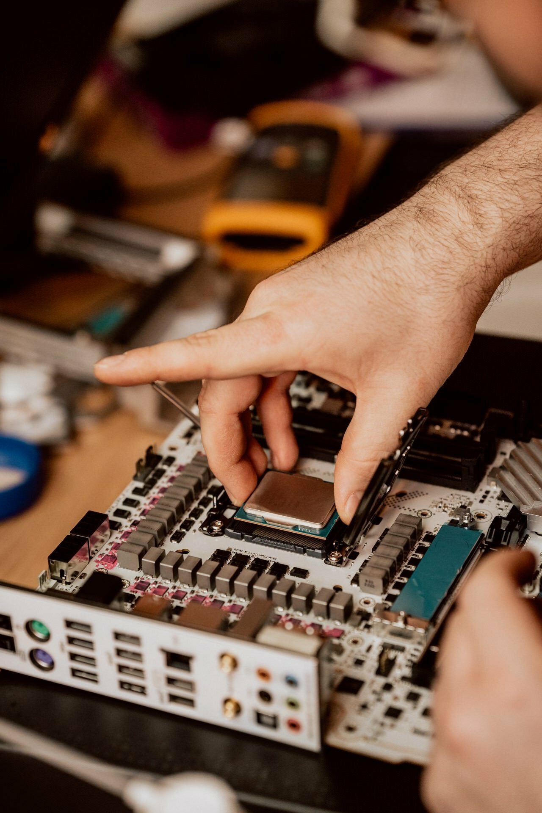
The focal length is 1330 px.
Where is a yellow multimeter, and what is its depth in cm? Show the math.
Position in the image: (285, 185)
Edges: (233, 266), (335, 107)
Apparent span = √((335 − 233)² + (266 − 107)²) = 189 px
True span ≈ 14.0 cm
Distance = focal length × true span / apparent span = 1330 × 14.0 / 189 = 98.5 cm
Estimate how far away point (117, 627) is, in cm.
49.5
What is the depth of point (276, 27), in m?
1.141
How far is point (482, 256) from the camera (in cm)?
60.1
